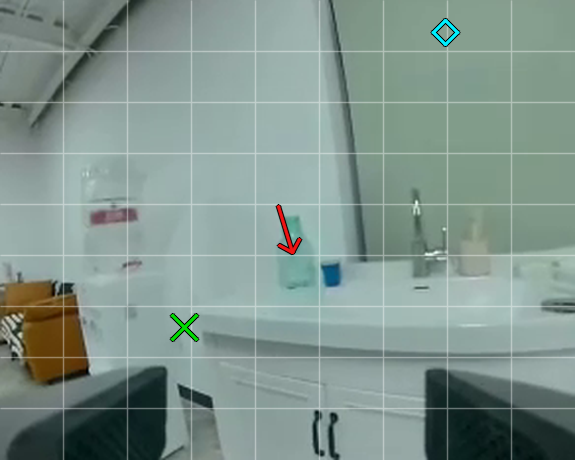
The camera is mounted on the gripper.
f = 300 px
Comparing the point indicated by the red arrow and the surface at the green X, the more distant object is the surface at the green X.
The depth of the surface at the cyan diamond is 90 cm.
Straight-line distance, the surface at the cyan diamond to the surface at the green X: 186 cm.
